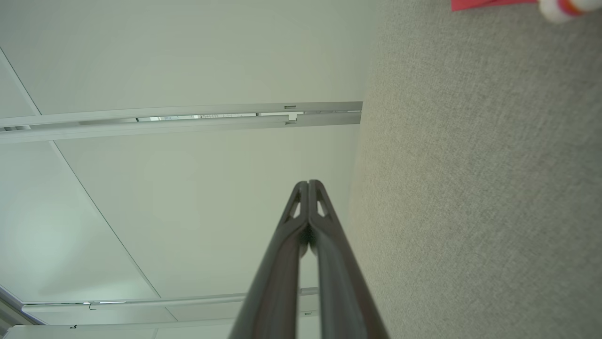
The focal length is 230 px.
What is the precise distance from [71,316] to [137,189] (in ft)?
3.546

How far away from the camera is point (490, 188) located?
14.6 centimetres

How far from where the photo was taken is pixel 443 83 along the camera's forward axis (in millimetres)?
182

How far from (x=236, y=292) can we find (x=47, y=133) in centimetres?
95.3

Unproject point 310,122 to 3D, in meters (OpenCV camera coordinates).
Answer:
(0.024, -0.138, 0.695)

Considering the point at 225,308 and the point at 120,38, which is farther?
the point at 225,308

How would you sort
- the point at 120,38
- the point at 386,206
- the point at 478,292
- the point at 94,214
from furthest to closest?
the point at 94,214 → the point at 120,38 → the point at 386,206 → the point at 478,292

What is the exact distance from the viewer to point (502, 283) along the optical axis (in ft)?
0.460

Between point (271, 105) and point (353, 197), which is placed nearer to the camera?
point (353, 197)

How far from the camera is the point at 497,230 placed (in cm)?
14.2

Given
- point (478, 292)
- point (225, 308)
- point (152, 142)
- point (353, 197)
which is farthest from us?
point (225, 308)

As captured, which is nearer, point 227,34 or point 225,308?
point 227,34

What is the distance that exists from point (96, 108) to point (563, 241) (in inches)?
35.53

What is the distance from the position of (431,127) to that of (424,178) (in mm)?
46

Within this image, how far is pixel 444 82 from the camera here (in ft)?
0.593

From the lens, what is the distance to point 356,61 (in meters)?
0.624

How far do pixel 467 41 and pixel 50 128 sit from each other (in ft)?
3.258

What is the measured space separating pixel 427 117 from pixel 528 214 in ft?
0.356

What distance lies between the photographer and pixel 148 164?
733mm

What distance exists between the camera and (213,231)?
90.2cm

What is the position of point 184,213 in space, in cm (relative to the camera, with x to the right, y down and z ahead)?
(-42.9, 16.2, 84.4)

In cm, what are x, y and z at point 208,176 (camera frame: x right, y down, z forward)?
(-31.0, 2.6, 76.7)

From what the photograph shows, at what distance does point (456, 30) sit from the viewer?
0.165m
